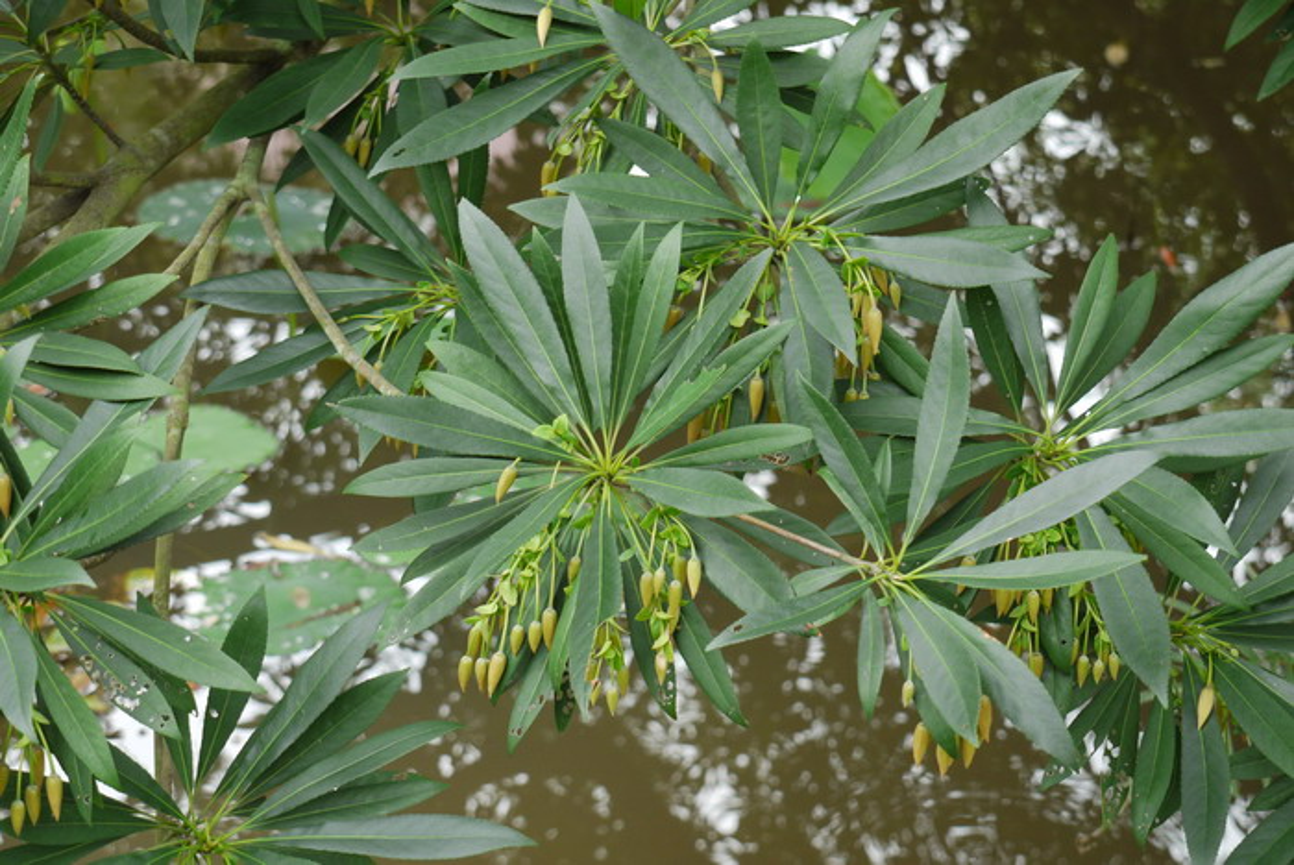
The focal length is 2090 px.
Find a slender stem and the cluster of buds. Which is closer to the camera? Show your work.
Slender stem: at (317, 300), depth ≈ 122.2 cm
Cluster of buds: at (516, 607), depth ≈ 107.2 cm
Comparison: 107.2 < 122.2
Closer: cluster of buds
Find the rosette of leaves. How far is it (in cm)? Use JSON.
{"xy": [572, 464], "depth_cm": 101.7}
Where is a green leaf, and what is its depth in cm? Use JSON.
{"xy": [939, 418], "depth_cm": 99.4}
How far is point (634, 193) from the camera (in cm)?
107.6
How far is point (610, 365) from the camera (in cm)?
101.4
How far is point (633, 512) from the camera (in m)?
1.019
